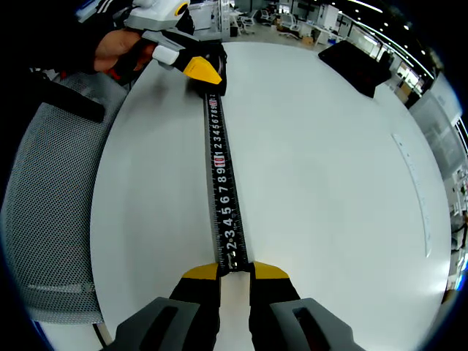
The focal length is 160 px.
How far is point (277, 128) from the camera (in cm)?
17.4
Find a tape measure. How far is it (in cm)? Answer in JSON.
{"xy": [228, 232], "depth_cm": 11.4}
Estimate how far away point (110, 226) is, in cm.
12.6
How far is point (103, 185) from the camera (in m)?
0.14
